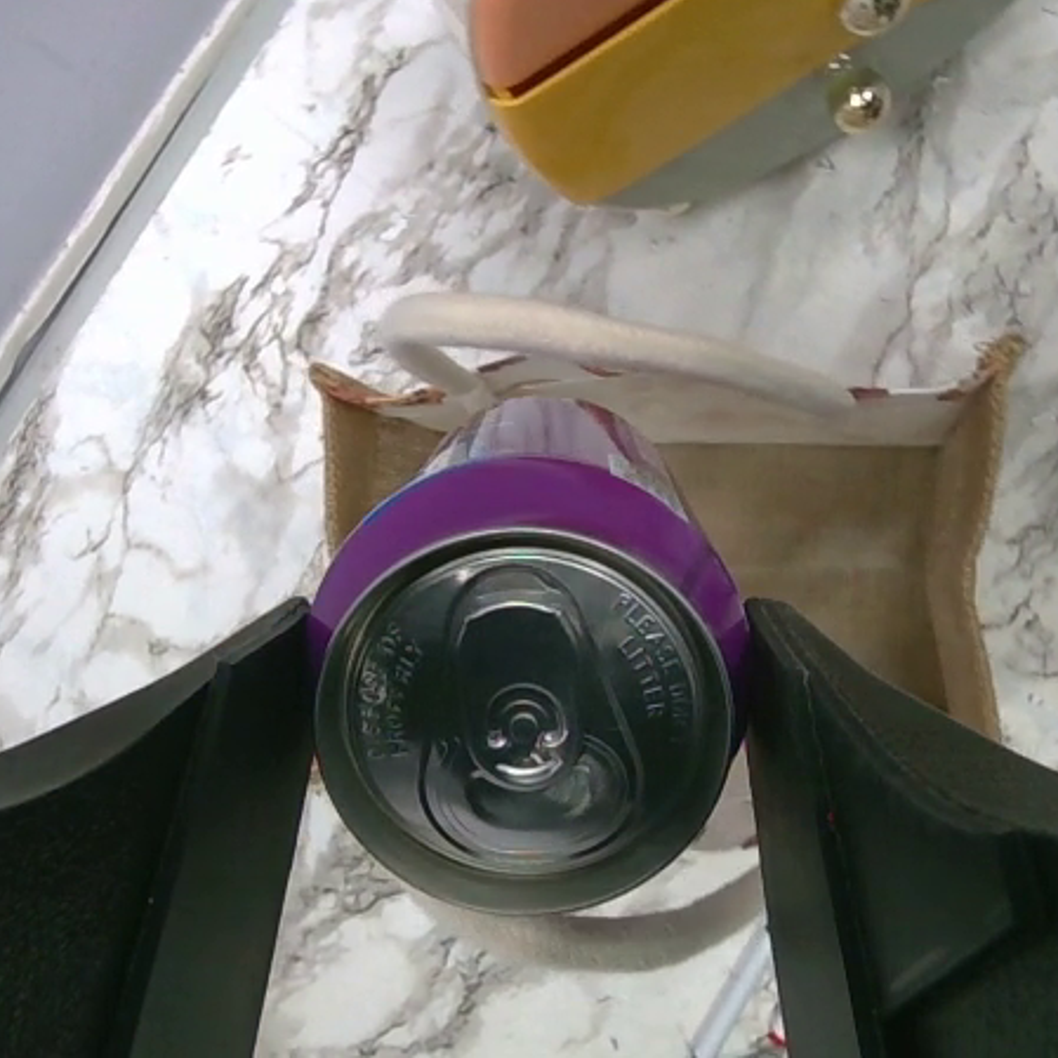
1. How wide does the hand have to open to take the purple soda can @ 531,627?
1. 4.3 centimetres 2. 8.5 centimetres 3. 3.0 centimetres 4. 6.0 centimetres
4
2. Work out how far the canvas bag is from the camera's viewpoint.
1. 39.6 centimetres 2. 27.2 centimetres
1
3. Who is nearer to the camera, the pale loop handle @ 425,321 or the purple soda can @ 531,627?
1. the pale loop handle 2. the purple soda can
2
